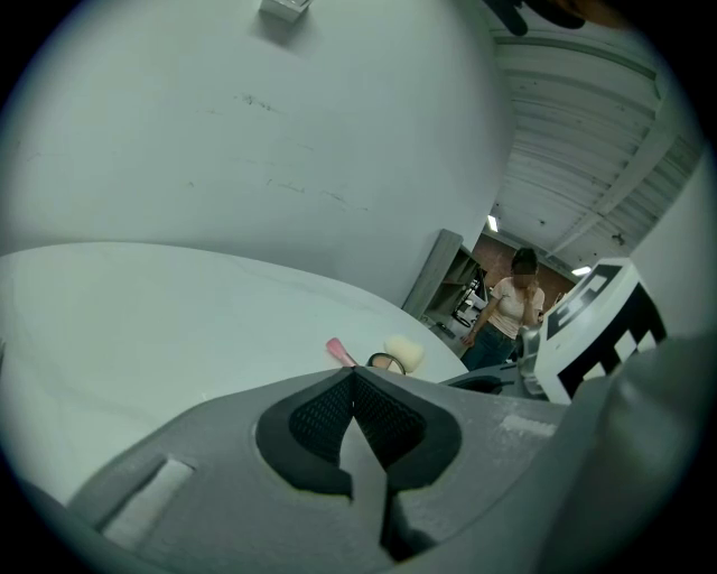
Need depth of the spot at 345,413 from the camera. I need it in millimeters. ~91 millimeters
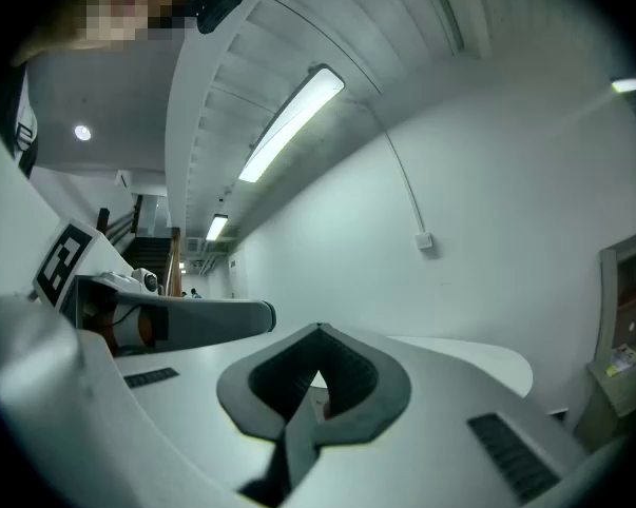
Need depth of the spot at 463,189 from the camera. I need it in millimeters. ~648 millimeters
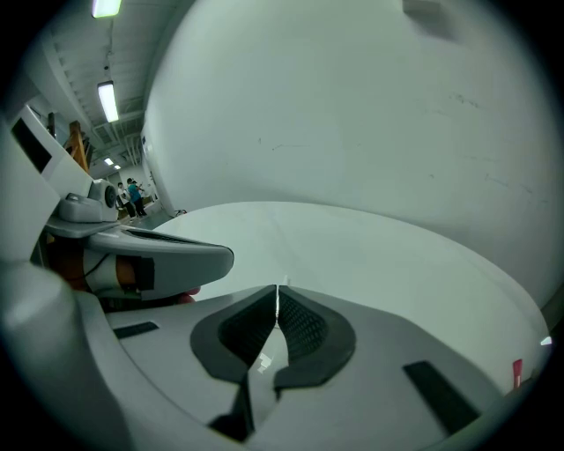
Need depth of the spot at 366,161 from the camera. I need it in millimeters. ~277 millimeters
